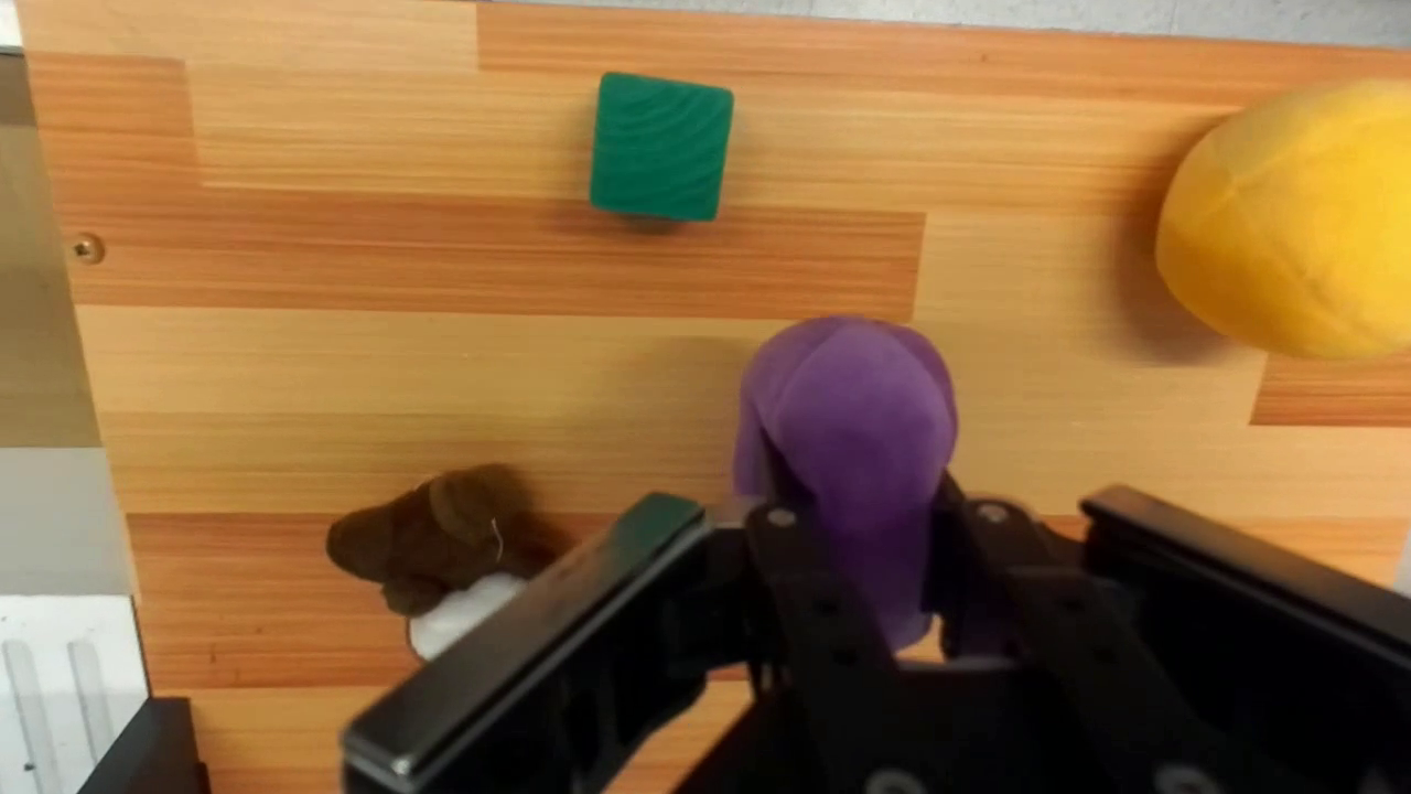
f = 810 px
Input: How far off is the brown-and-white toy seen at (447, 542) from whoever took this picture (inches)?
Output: 8.7 inches.
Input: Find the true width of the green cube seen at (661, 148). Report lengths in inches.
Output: 1.2 inches.
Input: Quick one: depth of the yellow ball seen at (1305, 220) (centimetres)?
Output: 18.3 centimetres.
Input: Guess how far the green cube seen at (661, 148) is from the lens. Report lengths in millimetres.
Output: 183 millimetres.
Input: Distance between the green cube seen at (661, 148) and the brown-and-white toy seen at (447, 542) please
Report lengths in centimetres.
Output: 11.9 centimetres.
